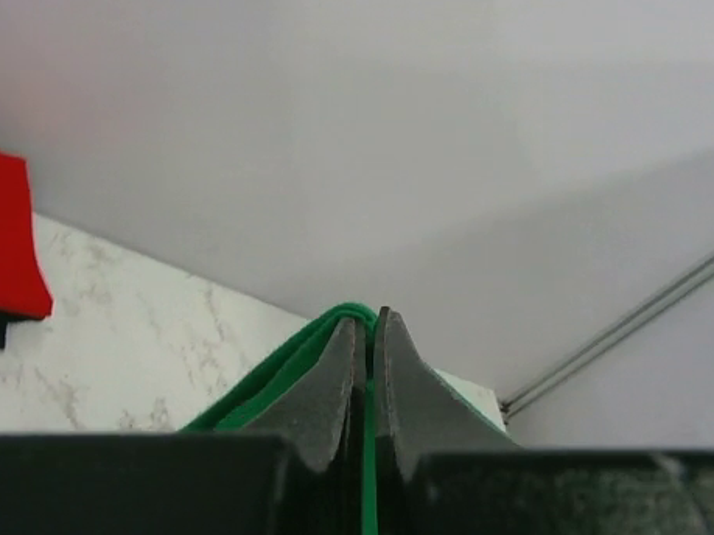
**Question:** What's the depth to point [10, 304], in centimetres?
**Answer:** 59.1 centimetres

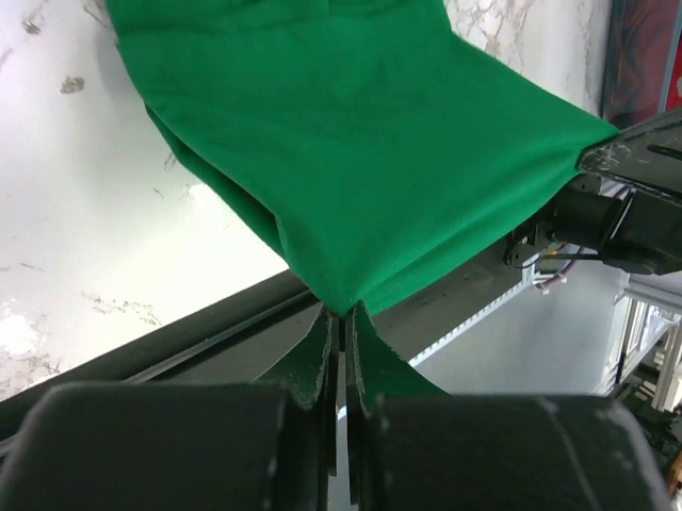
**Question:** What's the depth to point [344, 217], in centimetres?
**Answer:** 17.2 centimetres

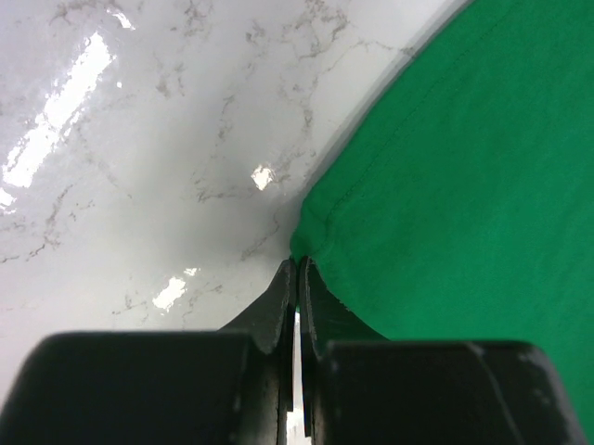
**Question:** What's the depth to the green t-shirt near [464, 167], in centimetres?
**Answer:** 16.8 centimetres

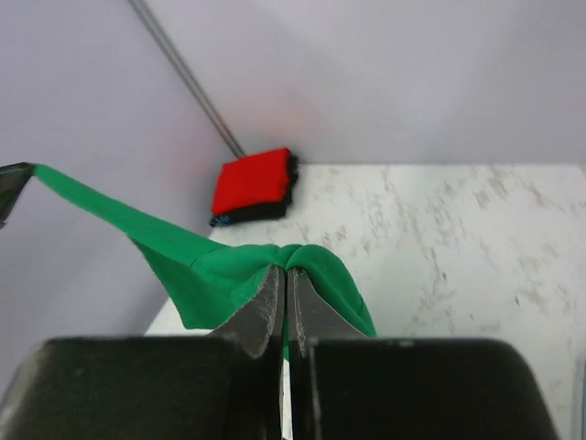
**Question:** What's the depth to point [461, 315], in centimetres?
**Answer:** 64.4 centimetres

